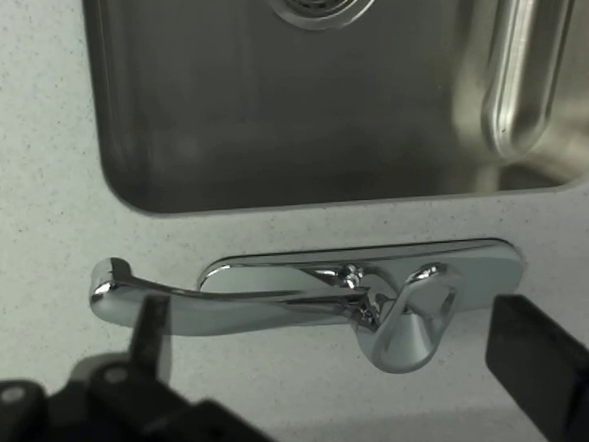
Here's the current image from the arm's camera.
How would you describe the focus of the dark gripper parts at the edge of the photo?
Somewhat blurred

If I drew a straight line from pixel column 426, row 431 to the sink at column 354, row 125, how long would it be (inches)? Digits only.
11.5

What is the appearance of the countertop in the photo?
Pale with fine speckles

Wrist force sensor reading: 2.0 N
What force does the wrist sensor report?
The wrist sensor reports a force of 2.0 N.

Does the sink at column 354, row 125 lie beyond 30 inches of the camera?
No

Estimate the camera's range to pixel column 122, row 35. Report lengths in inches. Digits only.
19.2

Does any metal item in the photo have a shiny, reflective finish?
Yes, there is a metal item with a shiny, reflective finish.

